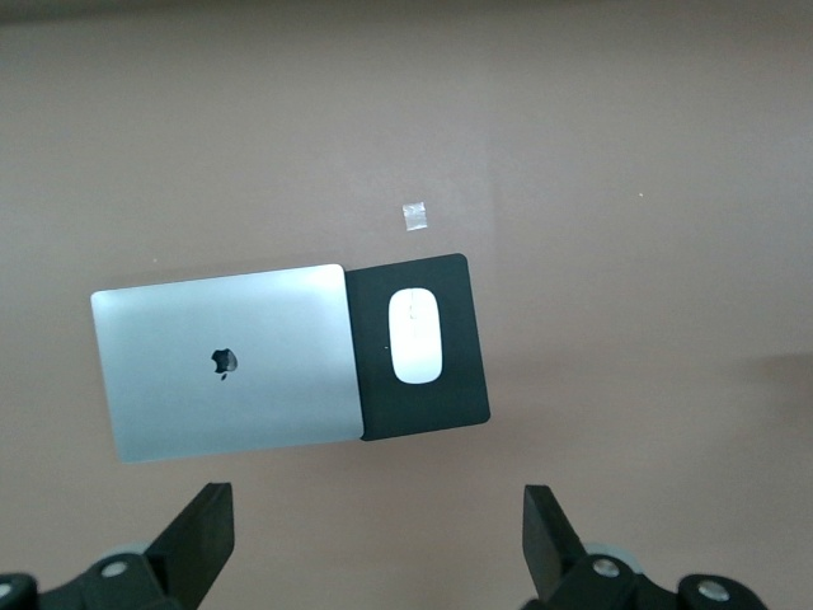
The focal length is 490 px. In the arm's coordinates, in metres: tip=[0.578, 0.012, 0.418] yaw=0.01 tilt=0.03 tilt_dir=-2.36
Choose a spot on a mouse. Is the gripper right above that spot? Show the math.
Mouse: at (416, 346)
Spot straight below the gripper: (410, 323)
Error right in the image ~ 0.007 m
Error up in the image ~ -0.027 m
Image right, in the arm's axes = (cos(yaw), sin(yaw)) = (cos(0.01), sin(0.01)) = (1.000, 0.010)
Image up, in the arm's axes = (-sin(yaw), cos(yaw)) = (-0.010, 1.000)
Move = error right * image right + error up * image up = 0.007 * (1.000, 0.010) + (-0.027) * (-0.010, 1.000) = (0.007, -0.027) m
Goal = tip + move = (0.578, 0.012) + (0.007, -0.027) = (0.585, -0.015) m
Distance to move = sqrt(0.007**2 + (-0.027)**2) = 0.028 m
Lined up (within 0.02 m)? 0.028 >= 0.02, so no
